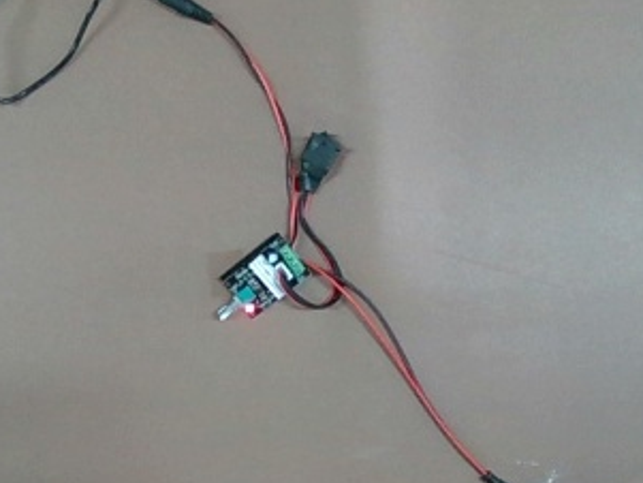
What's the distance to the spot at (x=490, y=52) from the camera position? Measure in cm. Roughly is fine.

57 cm

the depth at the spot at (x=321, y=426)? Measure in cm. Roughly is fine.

55 cm

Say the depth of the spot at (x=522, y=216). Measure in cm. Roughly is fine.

57 cm

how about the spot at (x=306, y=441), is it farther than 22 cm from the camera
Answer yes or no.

yes

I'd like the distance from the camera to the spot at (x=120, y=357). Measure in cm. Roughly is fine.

54 cm

